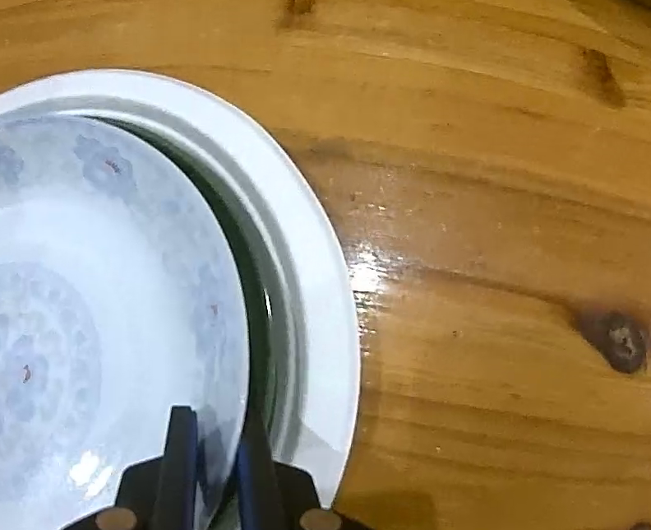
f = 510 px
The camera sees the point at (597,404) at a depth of 5.9 in.
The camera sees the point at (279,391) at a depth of 5.3 in.
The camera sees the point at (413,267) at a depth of 6.5 in.
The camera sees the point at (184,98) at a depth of 6.4 in.
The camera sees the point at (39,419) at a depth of 5.3 in.
